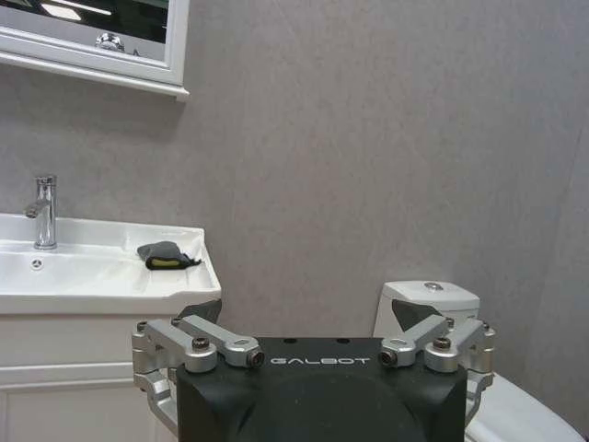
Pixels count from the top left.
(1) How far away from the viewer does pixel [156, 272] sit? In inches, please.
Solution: 34.5in
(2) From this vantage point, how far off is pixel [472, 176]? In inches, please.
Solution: 55.9in
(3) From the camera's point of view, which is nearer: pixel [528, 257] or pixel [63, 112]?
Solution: pixel [63, 112]
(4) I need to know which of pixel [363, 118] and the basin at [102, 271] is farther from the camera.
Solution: pixel [363, 118]
